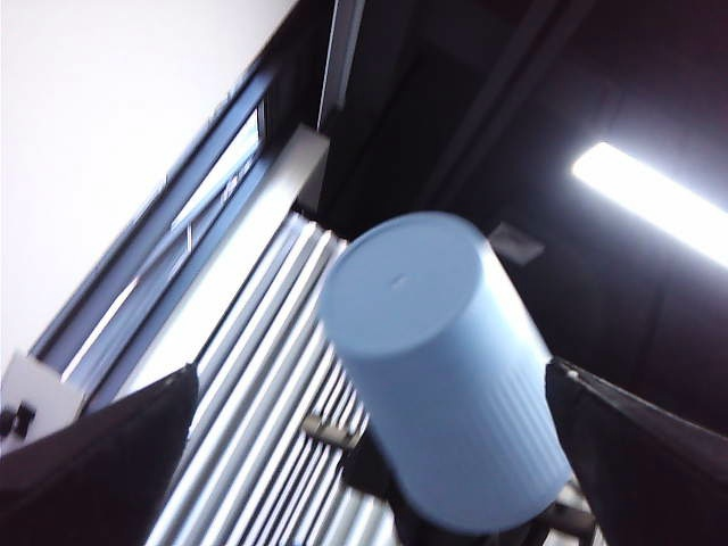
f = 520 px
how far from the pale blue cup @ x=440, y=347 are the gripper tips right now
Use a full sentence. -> From the fingertips, the distance to the pale blue cup @ x=440, y=347 comes to 31mm.
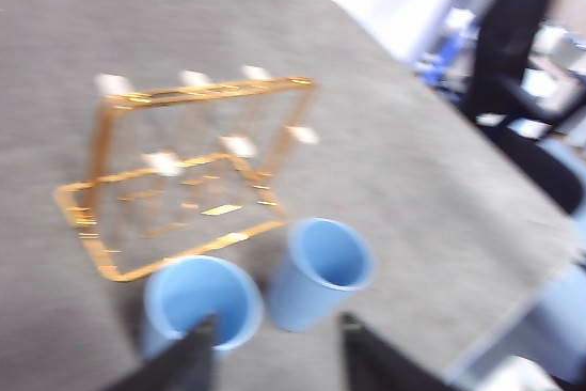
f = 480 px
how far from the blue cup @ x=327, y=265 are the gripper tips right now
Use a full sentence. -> From the fingertips, the distance to the blue cup @ x=327, y=265 comes to 377mm.
